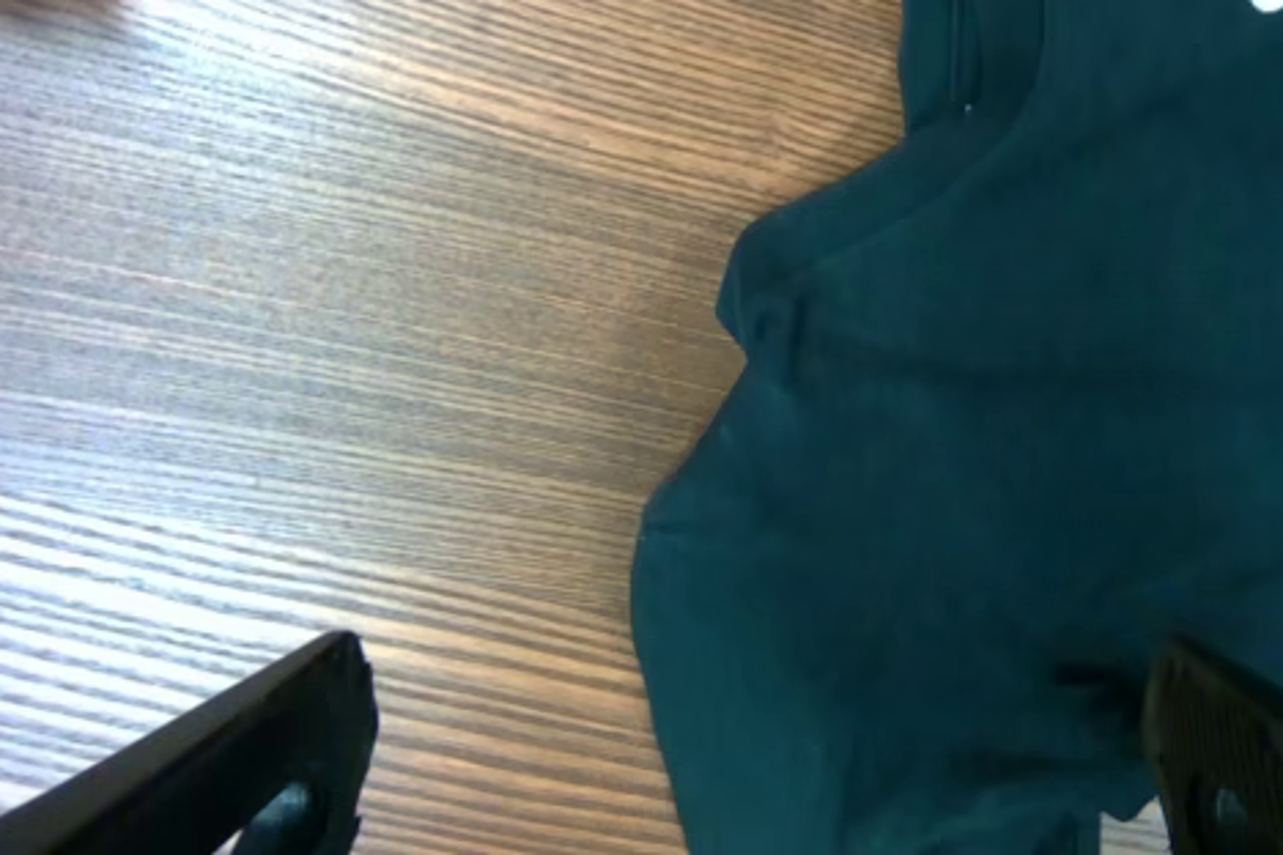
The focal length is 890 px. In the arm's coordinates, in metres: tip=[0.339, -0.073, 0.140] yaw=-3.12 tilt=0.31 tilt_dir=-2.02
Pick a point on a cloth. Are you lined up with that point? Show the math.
Cloth: at (1188, 338)
Where the gripper would land: (680, 387)
Gap right in the image ~ 0.148 m
Gap up in the image ~ 0.013 m
Image right, in the arm's axes = (cos(yaw), sin(yaw)) = (cos(-3.12), sin(-3.12)) = (-1.000, -0.022)
Image up, in the arm's axes = (-sin(yaw), cos(yaw)) = (0.022, -1.000)
Move = gap right * image right + gap up * image up = 0.148 * (-1.000, -0.022) + 0.013 * (0.022, -1.000) = (-0.148, -0.016) m
New position = tip + move = (0.339, -0.073) + (-0.148, -0.016) = (0.191, -0.089) m
Distance to move = sqrt((-0.148)**2 + (-0.016)**2) = 0.149 m
Lined up (within 0.02 m)? 0.149 >= 0.02, so no
